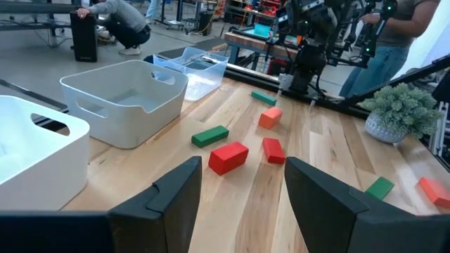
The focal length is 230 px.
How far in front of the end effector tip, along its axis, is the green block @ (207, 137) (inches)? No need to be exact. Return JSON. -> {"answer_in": 11}
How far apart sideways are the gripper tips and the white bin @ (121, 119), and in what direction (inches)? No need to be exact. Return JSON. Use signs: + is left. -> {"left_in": 6}
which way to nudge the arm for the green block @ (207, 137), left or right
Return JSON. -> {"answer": "left"}
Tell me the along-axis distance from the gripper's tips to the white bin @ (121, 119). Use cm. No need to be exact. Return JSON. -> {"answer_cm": 21}
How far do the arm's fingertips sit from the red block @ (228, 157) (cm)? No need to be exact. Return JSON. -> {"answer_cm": 24}
